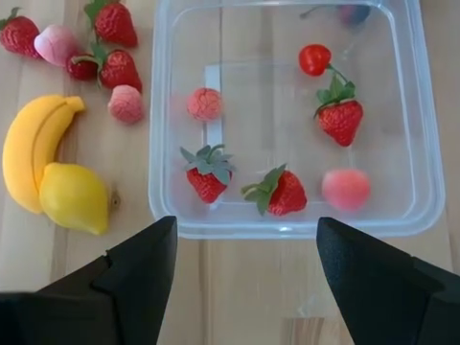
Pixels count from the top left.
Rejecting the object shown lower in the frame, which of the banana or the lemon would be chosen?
the banana
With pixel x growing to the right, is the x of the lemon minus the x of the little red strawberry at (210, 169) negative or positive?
negative
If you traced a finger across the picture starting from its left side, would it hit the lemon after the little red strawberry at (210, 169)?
no
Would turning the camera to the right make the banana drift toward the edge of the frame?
yes
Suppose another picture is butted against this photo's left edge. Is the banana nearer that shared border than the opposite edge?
yes
